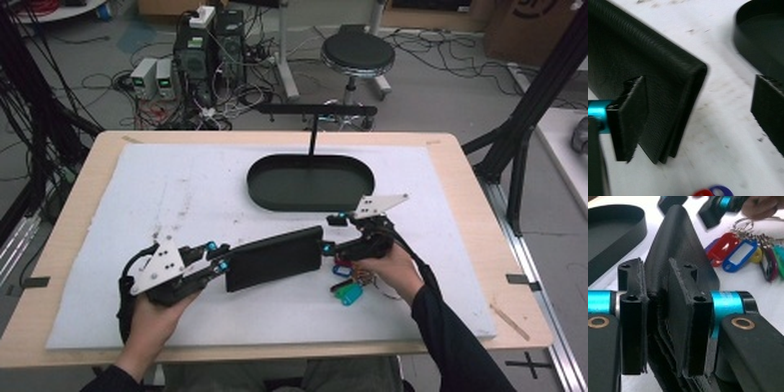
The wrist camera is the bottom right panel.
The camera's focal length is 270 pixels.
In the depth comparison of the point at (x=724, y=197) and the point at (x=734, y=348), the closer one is the point at (x=734, y=348).
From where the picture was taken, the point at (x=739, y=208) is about 25.8 cm away.
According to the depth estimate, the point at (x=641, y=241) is 39.9 cm from the camera.
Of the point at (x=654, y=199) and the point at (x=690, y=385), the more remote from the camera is the point at (x=654, y=199).
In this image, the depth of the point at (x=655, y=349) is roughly 10.3 cm.
